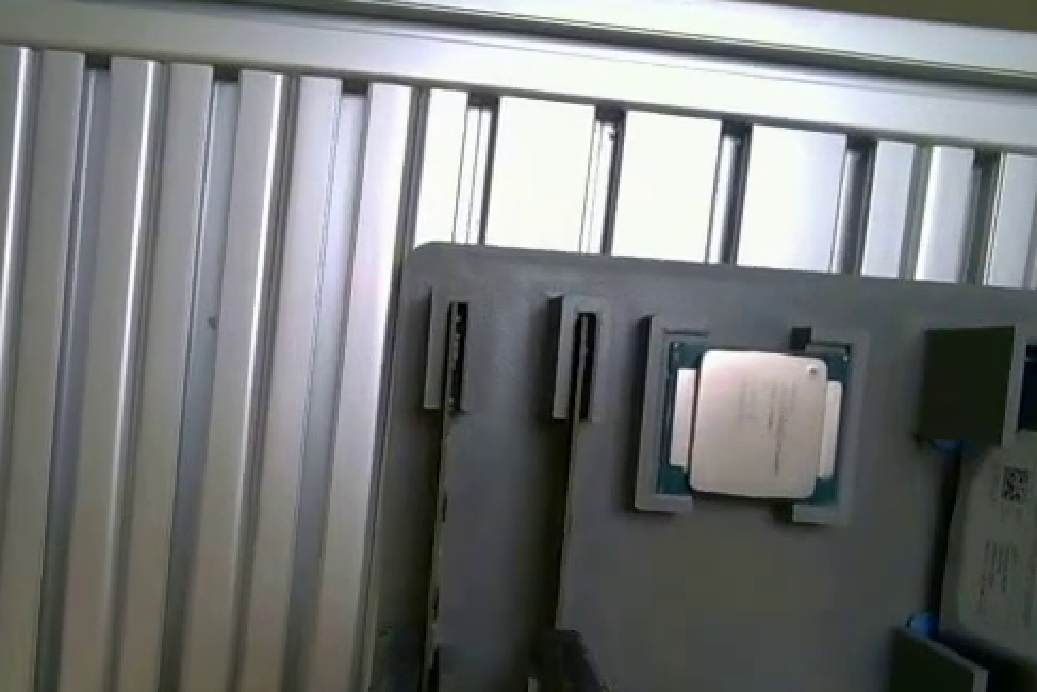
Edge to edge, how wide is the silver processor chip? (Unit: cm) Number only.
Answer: 4.0
